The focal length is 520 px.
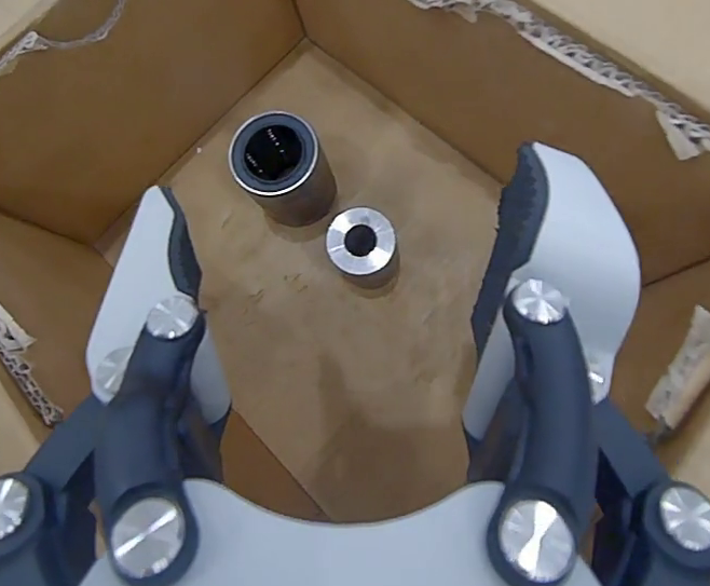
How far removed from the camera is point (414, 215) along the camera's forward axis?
329 millimetres

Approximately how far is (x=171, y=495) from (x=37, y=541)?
0.075 ft

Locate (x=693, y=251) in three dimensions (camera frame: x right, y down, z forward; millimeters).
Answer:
(155, -17, 232)

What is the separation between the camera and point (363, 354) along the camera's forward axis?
32.1 centimetres

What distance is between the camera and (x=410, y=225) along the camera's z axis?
32.8 centimetres

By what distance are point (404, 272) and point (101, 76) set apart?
205 millimetres

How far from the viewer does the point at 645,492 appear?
0.08 meters

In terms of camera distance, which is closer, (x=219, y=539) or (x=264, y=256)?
(x=219, y=539)

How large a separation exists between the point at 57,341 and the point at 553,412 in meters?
0.21

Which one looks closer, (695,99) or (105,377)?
(105,377)

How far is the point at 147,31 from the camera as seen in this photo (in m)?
0.25

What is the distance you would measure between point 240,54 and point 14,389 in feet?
0.78

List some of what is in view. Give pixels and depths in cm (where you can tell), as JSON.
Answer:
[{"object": "small silver ring", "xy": [362, 242]}, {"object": "dark cylinder", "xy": [275, 157], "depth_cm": 29.9}]

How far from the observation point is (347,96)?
348mm

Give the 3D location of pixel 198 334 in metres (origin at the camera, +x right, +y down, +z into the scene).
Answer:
(-0.028, 0.007, 0.092)

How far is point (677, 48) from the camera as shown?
16.3 cm

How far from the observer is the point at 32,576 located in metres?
0.07

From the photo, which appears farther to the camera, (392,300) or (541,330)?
(392,300)
